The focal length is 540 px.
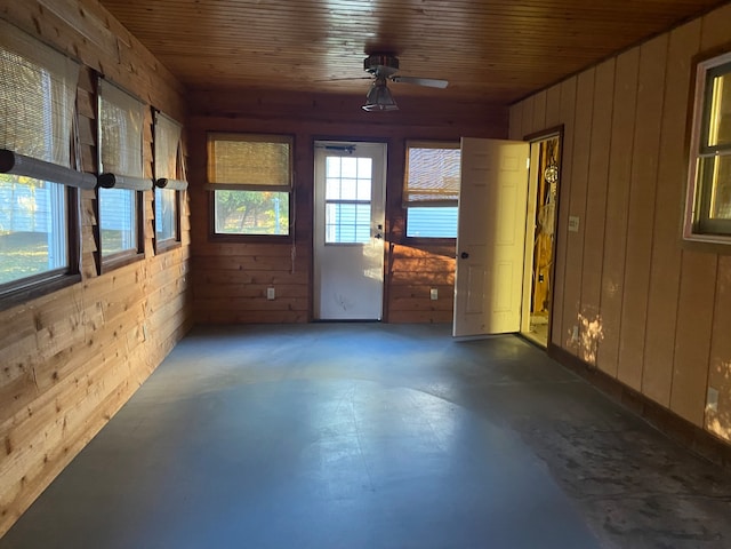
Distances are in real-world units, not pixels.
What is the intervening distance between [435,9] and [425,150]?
9.14 ft

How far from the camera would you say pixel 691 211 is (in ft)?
10.0

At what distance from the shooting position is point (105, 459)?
107 inches

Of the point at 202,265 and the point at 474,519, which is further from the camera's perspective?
the point at 202,265

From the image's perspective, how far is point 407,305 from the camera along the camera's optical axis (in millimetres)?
6066

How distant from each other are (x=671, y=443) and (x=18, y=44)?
3770 mm

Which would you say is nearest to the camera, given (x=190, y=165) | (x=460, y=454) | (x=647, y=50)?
(x=460, y=454)

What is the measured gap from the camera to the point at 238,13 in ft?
10.6

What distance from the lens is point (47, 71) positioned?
2391 mm

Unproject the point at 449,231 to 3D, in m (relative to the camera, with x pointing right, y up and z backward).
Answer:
(0.95, 0.48, -6.06)

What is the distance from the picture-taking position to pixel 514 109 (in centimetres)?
573

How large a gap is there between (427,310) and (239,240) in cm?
222

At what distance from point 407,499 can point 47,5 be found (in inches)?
108

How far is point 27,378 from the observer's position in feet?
7.43

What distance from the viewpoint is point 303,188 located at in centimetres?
573

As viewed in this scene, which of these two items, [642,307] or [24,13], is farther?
[642,307]

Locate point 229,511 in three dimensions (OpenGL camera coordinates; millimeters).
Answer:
(-578, -1004, -2279)

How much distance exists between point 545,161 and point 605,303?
7.78ft

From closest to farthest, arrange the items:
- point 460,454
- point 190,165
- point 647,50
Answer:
point 460,454 → point 647,50 → point 190,165

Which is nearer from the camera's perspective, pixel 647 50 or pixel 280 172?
pixel 647 50

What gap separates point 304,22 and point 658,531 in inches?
129

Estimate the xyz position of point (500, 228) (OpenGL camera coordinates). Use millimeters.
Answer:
(1344, 459, -5340)

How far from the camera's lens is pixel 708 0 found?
2842 millimetres
